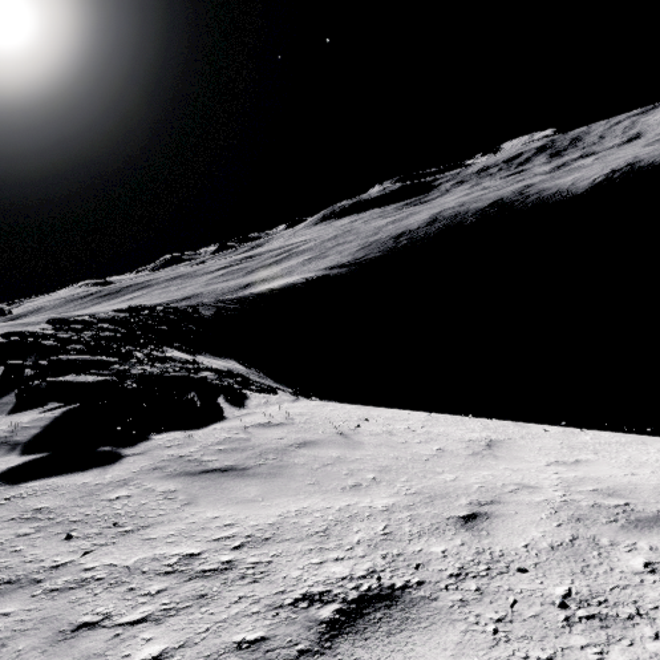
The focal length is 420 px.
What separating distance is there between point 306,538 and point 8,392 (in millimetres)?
10924

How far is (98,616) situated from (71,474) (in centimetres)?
315

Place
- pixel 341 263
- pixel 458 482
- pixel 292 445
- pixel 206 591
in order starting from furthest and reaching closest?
1. pixel 341 263
2. pixel 292 445
3. pixel 458 482
4. pixel 206 591

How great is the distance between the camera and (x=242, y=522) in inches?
130

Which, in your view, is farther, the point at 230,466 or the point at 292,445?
the point at 292,445

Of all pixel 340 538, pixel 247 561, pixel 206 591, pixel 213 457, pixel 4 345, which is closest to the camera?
pixel 206 591

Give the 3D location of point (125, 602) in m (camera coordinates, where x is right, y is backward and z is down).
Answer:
(-1.02, -2.09, 1.37)

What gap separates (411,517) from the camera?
3.19 meters

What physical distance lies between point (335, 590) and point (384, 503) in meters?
1.59

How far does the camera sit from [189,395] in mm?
9079

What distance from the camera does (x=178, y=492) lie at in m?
4.12

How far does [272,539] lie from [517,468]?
3176 mm

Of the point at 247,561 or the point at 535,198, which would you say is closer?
the point at 247,561

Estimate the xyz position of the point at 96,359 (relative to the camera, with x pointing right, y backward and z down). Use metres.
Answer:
(-4.90, -9.03, 0.65)

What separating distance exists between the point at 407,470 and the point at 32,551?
3.45m

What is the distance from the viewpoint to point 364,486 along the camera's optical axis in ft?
14.0

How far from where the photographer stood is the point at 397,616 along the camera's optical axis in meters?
1.80

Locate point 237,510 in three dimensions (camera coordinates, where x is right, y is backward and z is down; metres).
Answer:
(-0.81, -3.64, 1.58)

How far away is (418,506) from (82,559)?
2.45 metres

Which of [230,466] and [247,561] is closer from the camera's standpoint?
[247,561]

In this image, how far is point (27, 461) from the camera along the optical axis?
5561 millimetres

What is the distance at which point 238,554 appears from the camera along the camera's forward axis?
264cm

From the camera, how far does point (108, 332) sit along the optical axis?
74.3ft
